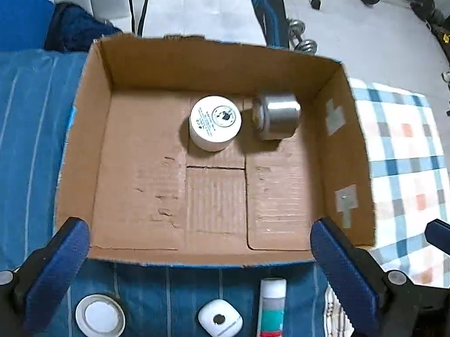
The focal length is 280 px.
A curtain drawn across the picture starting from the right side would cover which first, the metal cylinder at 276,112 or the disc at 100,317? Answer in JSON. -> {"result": "the metal cylinder"}
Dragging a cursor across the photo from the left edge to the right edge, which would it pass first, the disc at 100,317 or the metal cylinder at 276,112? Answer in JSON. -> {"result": "the disc"}
